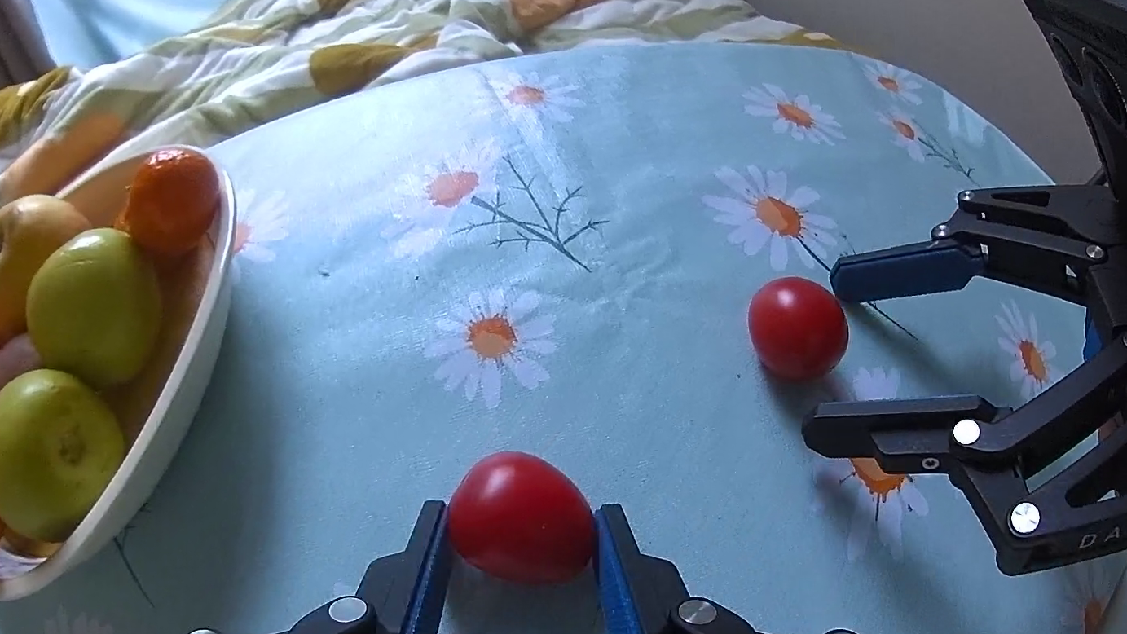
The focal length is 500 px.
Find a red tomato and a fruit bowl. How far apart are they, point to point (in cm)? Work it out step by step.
Red tomato: at (520, 521), depth ≈ 10.4 cm
Fruit bowl: at (135, 402), depth ≈ 13.1 cm
Offset in the image plane ≈ 13.0 cm
Depth offset = 13.1 − 10.4 = 2.7 cm
Straight-line distance = √(offset in the image plane² + depth offset²) = √(13.0² + 2.7²) = 13.3 cm
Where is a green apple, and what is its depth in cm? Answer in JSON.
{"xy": [99, 303], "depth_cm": 11.2}
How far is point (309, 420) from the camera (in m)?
0.143
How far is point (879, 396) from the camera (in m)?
0.141
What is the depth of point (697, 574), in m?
0.120
